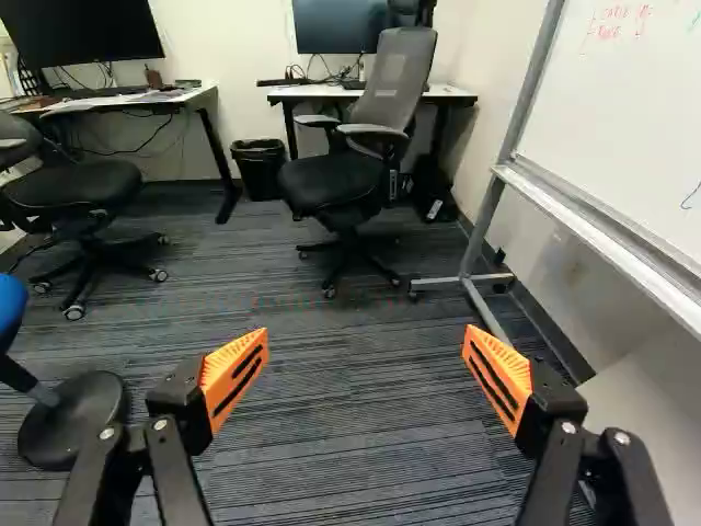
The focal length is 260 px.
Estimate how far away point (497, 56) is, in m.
1.359
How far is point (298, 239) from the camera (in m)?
1.725
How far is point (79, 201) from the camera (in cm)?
101.6
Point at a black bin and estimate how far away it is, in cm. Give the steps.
Location: (259, 167)
Opposite edges: (257, 139), (260, 200)
Span in the image = sqrt((260 - 257)^2 + (200 - 139)^2) = 61 px
Physical span: about 46.3 cm
Distance = focal length * physical span / span in the image = 260 * 46.3 / 61 = 197.3 cm
